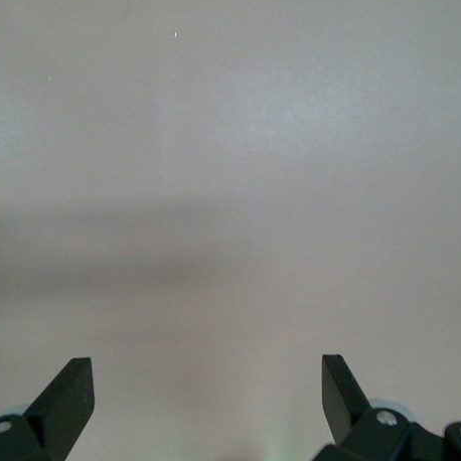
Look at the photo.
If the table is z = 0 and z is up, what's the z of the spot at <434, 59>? 0.0 cm
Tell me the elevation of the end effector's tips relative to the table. 45.3 cm
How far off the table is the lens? 60.4 cm
